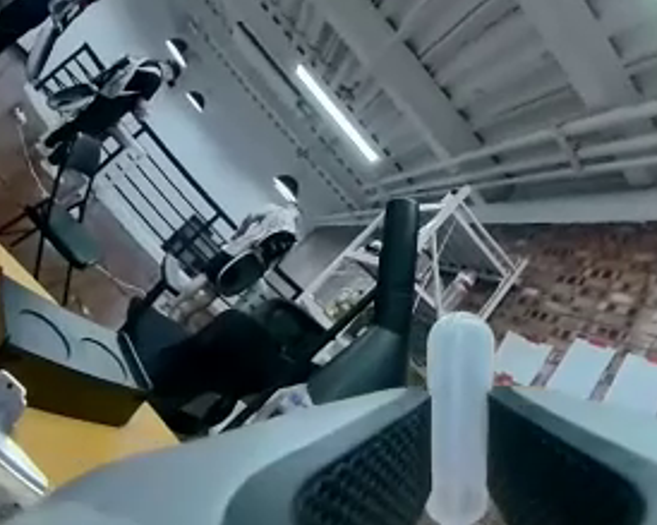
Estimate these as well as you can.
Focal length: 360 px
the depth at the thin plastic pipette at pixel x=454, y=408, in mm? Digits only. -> 105
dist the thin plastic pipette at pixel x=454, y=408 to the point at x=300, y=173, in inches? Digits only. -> 173
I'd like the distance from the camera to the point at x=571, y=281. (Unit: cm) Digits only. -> 153
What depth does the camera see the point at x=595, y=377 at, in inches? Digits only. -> 43
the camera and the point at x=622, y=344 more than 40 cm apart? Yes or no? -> Yes.
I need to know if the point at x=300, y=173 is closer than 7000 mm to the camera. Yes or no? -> Yes.
